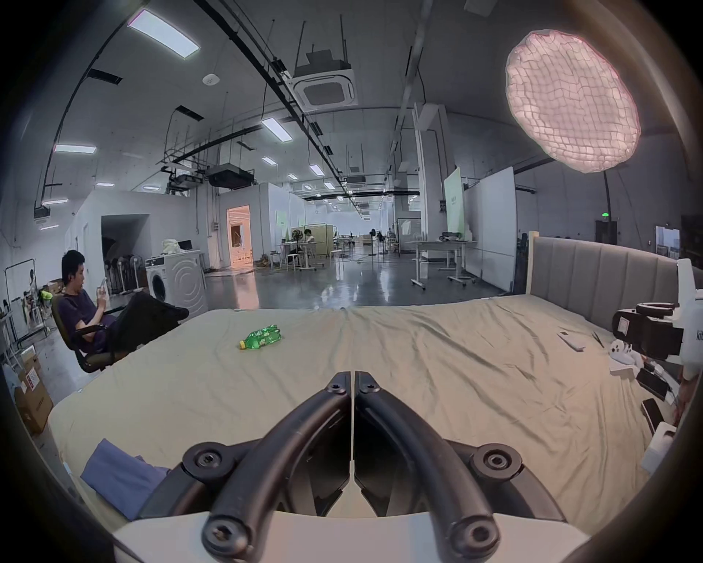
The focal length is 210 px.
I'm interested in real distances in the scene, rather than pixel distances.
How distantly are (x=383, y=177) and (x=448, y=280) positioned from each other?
5.42 meters

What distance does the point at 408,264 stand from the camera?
209.77 inches

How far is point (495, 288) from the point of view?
9.099 feet

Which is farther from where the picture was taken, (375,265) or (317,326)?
(375,265)

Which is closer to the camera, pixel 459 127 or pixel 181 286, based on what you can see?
pixel 181 286

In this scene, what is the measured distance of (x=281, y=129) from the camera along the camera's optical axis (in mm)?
3620

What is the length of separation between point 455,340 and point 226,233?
308.18 inches

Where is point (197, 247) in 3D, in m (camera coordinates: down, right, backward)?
(-1.201, -5.310, -5.863)

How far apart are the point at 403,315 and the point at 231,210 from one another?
7666 mm

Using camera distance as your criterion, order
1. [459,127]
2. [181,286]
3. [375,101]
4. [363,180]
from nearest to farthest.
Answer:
[181,286]
[375,101]
[459,127]
[363,180]

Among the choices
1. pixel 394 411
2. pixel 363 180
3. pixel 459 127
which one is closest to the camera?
pixel 394 411

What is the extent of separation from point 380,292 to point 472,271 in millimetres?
2020

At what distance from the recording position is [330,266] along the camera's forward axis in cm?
576.0

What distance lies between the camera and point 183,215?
17.764 ft

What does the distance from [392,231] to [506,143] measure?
5.80 m

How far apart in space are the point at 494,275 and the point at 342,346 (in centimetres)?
311.4

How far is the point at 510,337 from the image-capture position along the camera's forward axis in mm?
590

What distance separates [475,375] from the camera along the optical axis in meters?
0.45

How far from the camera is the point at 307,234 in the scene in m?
6.50

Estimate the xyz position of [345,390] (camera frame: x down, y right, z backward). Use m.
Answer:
(0.049, -0.003, -0.086)

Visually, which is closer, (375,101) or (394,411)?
(394,411)

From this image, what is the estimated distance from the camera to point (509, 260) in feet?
7.64

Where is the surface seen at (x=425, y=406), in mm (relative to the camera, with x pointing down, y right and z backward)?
(264, 157, -378)
